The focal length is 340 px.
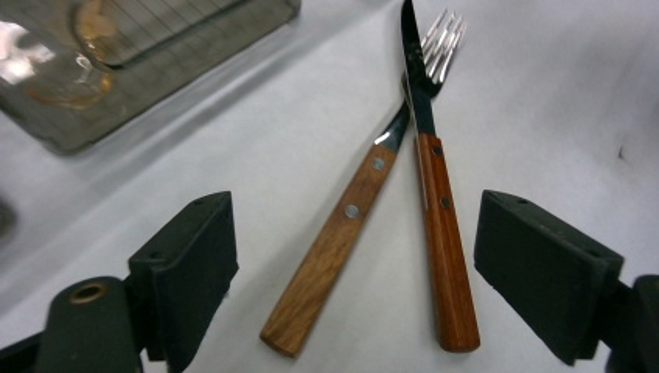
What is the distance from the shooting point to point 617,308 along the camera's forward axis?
0.064m

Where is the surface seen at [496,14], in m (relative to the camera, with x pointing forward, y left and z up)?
(0.235, -0.117, 0.121)

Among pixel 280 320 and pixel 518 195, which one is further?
pixel 518 195

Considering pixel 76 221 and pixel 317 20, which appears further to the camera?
pixel 317 20

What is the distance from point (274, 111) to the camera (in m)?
0.173

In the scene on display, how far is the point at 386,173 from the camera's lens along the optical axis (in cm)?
15.6

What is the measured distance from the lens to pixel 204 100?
0.553 feet

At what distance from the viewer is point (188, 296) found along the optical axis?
2.78 inches

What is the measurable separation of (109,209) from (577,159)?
0.244 meters

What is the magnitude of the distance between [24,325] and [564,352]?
16.6 centimetres

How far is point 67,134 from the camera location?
13.5 centimetres

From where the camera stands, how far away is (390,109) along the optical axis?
18.6 centimetres

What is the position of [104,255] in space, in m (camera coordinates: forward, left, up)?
(0.133, 0.090, -0.027)

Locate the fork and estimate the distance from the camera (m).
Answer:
(353, 210), 0.146 m

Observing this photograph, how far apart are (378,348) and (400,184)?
0.076m

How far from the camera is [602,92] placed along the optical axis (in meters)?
0.221

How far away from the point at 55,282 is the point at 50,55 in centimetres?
8.2

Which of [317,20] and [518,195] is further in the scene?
[317,20]
